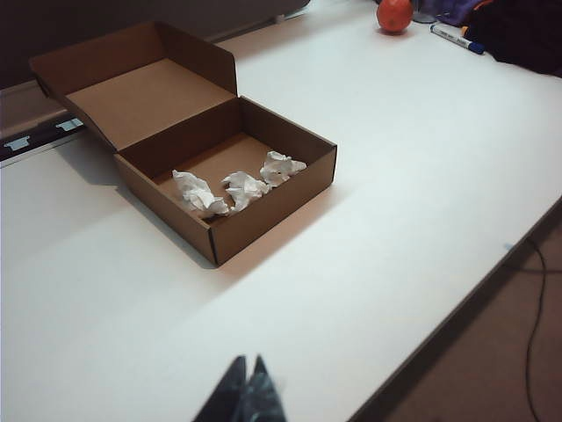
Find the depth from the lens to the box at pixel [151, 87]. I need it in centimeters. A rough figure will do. 60 cm.
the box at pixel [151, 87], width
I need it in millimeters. 228 mm.
